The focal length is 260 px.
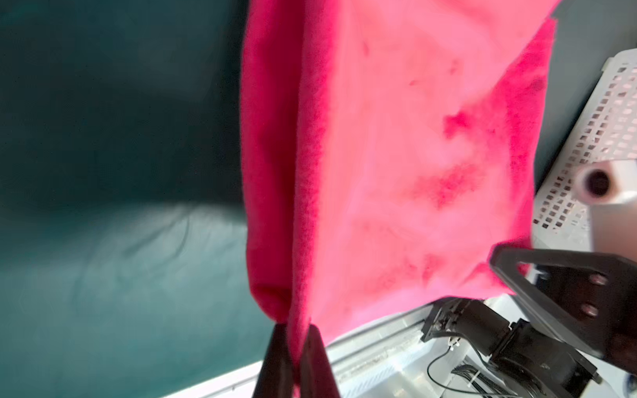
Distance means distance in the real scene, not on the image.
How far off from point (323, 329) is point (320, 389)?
78mm

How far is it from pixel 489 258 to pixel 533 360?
26.8cm

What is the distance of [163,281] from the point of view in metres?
0.122

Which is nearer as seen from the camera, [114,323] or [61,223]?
[61,223]

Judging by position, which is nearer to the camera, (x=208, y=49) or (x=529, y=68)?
(x=208, y=49)

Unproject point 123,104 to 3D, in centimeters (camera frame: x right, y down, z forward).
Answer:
(-6.8, -3.1, 8.5)

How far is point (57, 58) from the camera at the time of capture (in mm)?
71

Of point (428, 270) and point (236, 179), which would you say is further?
point (428, 270)

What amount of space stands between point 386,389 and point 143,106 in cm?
48.1

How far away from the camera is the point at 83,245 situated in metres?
0.095

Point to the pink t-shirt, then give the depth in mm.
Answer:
(393, 125), 132 mm

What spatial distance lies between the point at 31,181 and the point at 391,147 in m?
0.144

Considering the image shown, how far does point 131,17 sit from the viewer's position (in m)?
0.078

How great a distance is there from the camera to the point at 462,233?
205mm

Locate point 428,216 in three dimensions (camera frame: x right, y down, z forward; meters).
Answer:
(0.071, 0.010, 0.178)

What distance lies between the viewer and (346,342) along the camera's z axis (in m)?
0.273

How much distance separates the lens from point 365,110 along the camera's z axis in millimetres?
115

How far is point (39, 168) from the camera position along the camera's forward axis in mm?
79
